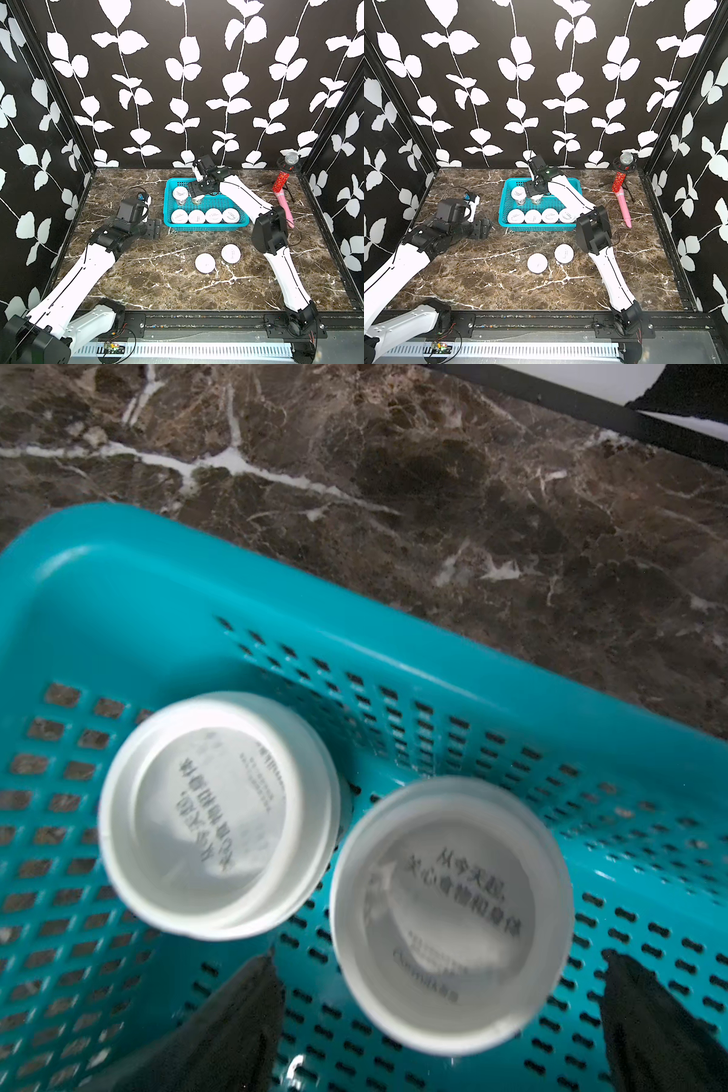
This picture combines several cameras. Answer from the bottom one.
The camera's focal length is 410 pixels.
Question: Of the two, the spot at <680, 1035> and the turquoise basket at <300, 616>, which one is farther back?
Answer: The turquoise basket at <300, 616>.

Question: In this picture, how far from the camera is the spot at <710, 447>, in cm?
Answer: 19.5 cm.

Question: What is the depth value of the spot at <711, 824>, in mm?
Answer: 87 mm.

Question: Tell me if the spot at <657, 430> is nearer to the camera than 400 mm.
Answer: Yes.

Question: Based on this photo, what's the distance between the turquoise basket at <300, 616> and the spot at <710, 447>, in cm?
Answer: 25.0 cm.

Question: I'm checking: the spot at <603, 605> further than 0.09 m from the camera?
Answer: Yes.

